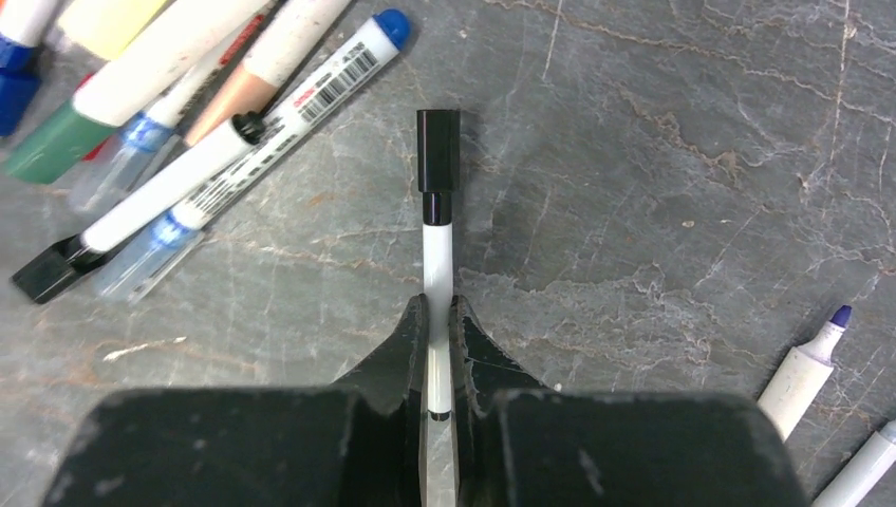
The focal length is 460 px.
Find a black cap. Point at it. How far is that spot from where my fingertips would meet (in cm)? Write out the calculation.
Where the fingertips would meet: at (440, 306), depth ≈ 15.0 cm
Black cap: at (67, 261), depth ≈ 14.6 cm
Forward = object depth − fingertip depth = 14.6 − 15.0 = -0.4 cm
Right of the fingertips ≈ -12.0 cm
Down from the fingertips ≈ -1.5 cm
Total distance = √(forward² + right² + down²) = √((-0.4)² + (-12.0)² + (-1.5)²) = 12.1 cm
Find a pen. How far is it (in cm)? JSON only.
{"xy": [798, 380], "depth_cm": 15.8}
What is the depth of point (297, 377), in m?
0.172
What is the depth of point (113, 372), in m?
0.173
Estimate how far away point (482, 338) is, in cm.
10.4
